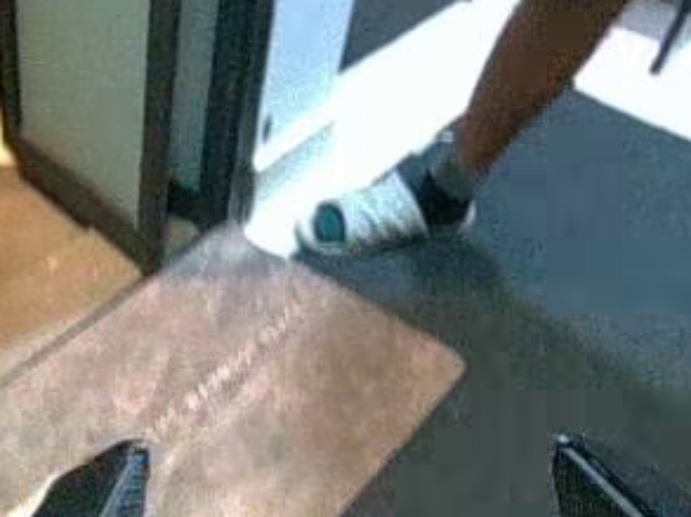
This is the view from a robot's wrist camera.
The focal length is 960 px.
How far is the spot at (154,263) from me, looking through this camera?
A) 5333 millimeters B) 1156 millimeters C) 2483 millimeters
B
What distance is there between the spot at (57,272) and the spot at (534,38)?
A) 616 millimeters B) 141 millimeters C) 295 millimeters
A
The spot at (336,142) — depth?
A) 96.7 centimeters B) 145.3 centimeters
B
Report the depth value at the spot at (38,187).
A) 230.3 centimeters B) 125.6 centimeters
B
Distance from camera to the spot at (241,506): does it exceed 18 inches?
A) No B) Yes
B
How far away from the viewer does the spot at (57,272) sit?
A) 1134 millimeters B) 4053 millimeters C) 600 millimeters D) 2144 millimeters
A
